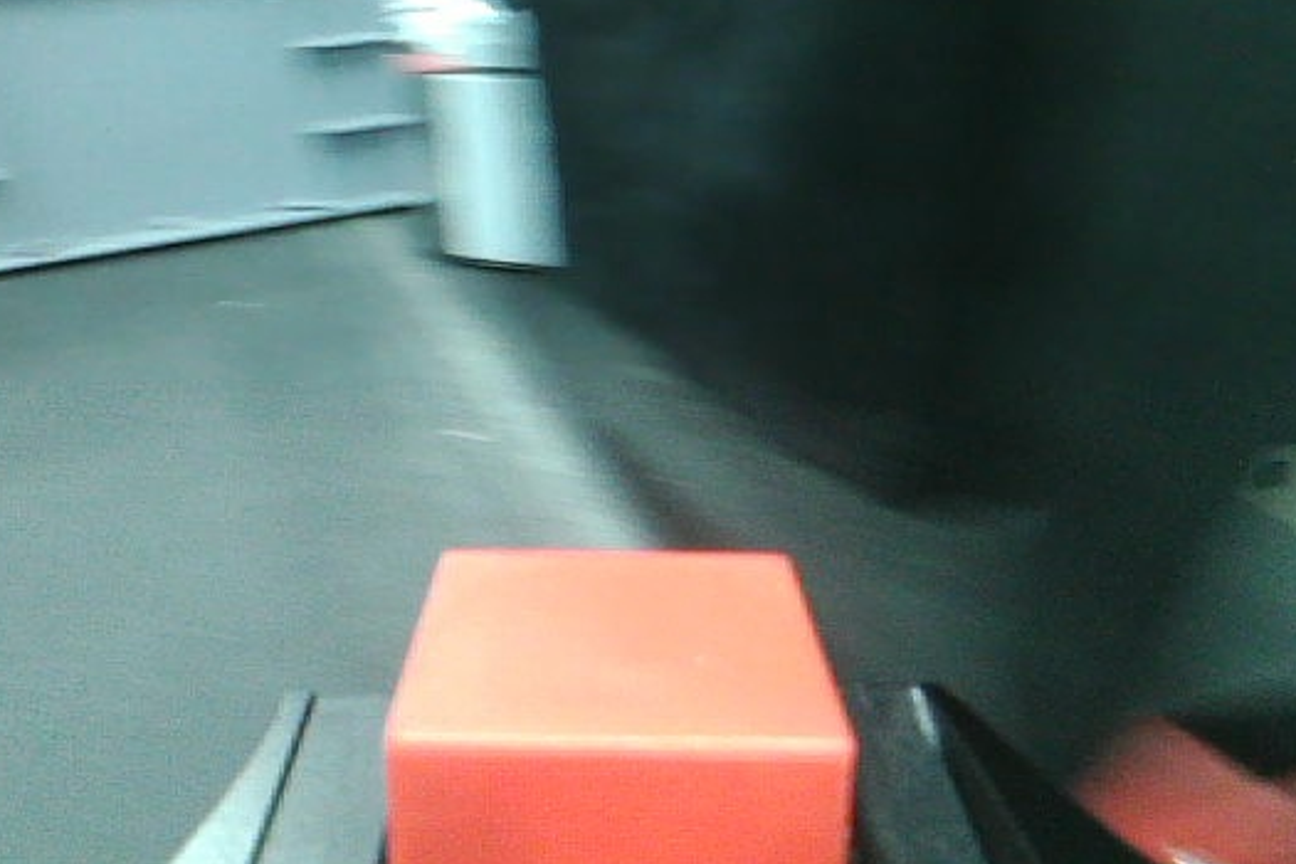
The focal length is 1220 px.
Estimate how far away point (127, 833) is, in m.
0.410
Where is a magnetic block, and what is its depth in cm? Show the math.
Pixel: (625, 749)
Edges: (391, 812), (850, 812)
Apparent span = 850 - 391 = 459 px
Real span ~ 3.1 cm
Depth = focal length * real span / apparent span = 1220 * 3.1 / 459 = 8.2 cm
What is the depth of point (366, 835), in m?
0.086
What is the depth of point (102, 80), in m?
0.874
